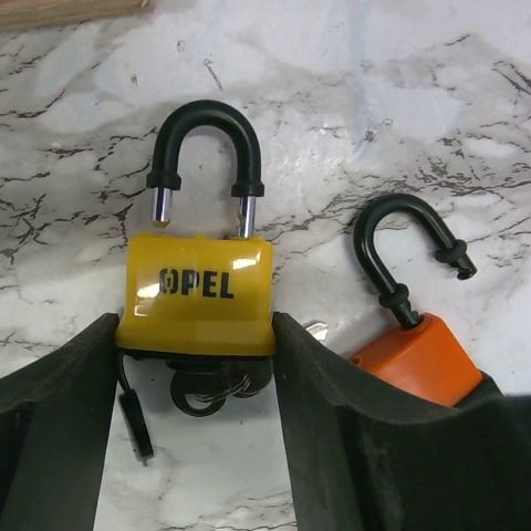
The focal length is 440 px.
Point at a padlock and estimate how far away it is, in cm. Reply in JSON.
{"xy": [198, 290], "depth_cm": 12.7}
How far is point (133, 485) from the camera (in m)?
0.164
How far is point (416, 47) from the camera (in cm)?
14.4
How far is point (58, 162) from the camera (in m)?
0.147
